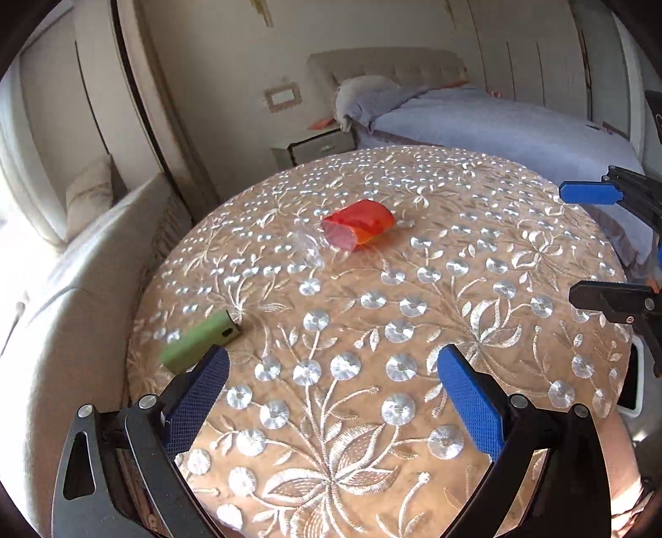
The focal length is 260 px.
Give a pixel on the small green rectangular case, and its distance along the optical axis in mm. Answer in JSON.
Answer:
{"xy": [200, 341], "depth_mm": 221}

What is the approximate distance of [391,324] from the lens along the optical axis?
0.212m

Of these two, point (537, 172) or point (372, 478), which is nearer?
point (372, 478)

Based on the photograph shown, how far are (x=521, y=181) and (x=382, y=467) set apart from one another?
0.472 meters

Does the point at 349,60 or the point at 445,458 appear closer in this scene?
the point at 445,458

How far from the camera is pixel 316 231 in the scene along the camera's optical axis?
359 mm

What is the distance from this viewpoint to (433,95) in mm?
1531

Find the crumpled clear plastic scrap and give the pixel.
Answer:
(307,245)

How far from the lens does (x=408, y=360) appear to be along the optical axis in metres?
0.182

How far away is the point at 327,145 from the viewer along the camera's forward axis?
1557 mm

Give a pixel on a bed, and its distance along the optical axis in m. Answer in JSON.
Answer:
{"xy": [498, 123], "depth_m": 0.837}

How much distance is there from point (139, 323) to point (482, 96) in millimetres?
2896

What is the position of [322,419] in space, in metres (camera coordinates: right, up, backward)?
(-0.006, -0.107, -0.161)

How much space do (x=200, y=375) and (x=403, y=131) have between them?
1.485 m

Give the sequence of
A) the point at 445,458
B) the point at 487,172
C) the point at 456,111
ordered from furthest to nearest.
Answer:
the point at 456,111 → the point at 487,172 → the point at 445,458

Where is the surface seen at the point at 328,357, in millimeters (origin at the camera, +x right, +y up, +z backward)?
(-2, -72, -203)

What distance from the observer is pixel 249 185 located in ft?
5.945

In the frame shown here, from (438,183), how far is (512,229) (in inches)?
6.59

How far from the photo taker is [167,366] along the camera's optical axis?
8.13 inches

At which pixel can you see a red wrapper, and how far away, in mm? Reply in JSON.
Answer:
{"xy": [358, 225], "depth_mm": 268}

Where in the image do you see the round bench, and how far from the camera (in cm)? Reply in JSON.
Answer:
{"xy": [414, 333], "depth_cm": 19.9}

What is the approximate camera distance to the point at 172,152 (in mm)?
1071
